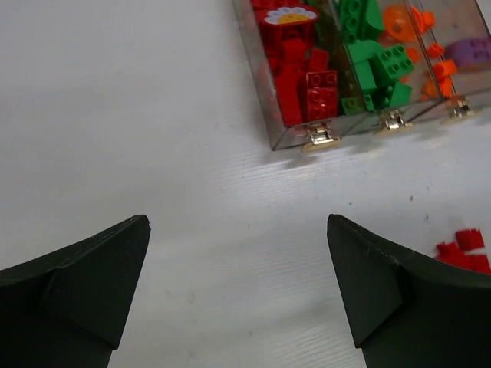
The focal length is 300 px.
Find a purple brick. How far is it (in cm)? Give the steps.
Location: (471, 53)
Edge pixels: (467, 39), (467, 70)
Size in the image = 70 − 39 = 31 px
True size ≈ 3.5 cm
Distance = focal length × true size ÷ size in the image = 300 × 3.5 ÷ 31 = 33.9 cm
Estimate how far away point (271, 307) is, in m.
0.29
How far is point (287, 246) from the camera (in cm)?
29.9
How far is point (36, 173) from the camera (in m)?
0.28
